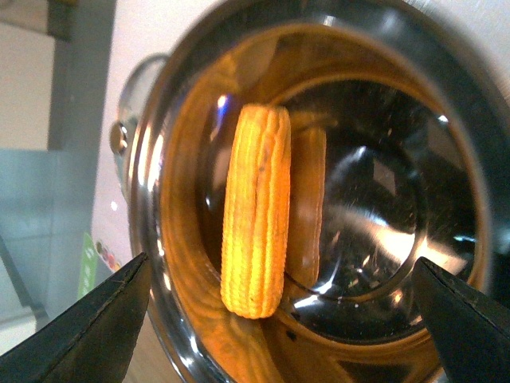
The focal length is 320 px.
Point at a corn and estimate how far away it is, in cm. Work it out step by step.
Position in the image: (256, 209)
Endpoints: (247, 318), (265, 106)
Size in the image = sqrt((265 - 247)**2 + (318 - 106)**2) = 213 px
True size ~ 15.2 cm
Depth = focal length * true size / size in the image = 320 * 15.2 / 213 = 22.8 cm
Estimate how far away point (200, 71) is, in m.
0.200
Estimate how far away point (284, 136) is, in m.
0.222
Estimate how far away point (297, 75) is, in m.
0.213
